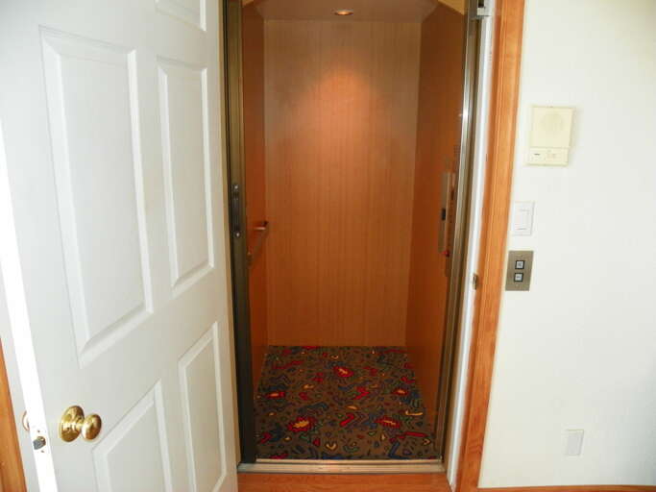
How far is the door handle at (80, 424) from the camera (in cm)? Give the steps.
Endpoints: (59, 424), (102, 424)
Actual size ≈ 8.0 cm
Apparent size = 102 - 59 = 43 px
Focal length ≈ 490 px
Depth = focal length * actual size / apparent size = 490 * 8.0 / 43 = 91.2 cm
